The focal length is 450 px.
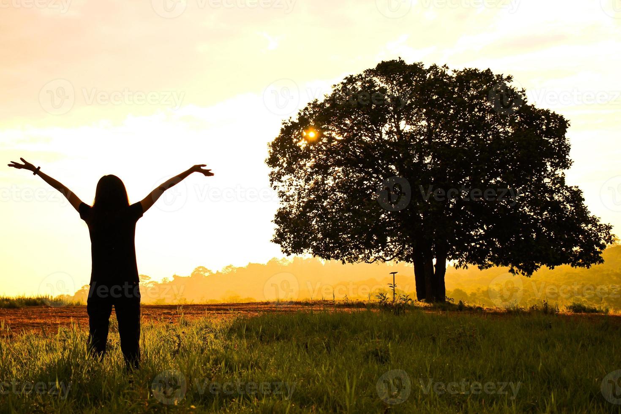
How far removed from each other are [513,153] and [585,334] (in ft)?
40.7

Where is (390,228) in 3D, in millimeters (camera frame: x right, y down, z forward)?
(3872, 1058, 21672)

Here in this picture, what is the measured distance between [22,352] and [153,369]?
286cm

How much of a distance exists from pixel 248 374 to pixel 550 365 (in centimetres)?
489

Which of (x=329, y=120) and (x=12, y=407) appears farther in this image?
(x=329, y=120)

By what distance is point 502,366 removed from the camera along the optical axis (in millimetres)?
7359

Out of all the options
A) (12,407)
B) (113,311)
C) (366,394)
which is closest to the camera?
(12,407)

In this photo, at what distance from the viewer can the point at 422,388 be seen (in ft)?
19.4

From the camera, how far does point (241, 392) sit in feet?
18.7

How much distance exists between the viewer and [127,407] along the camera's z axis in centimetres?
491

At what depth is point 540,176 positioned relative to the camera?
21.7 m

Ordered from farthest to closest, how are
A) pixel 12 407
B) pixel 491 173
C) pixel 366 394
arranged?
1. pixel 491 173
2. pixel 366 394
3. pixel 12 407

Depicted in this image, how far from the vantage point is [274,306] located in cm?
1844

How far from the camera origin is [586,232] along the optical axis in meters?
21.9

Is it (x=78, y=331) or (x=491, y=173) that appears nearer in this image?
(x=78, y=331)

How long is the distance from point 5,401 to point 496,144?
20409 mm

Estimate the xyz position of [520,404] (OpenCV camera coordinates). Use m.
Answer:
(2.67, 2.52, 5.66)

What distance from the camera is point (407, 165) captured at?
2123cm

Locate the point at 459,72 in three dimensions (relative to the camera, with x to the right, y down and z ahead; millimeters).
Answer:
(7727, -6962, 23062)

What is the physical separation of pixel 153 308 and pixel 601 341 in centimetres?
1470

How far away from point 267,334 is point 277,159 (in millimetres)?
16289

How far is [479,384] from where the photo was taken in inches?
246
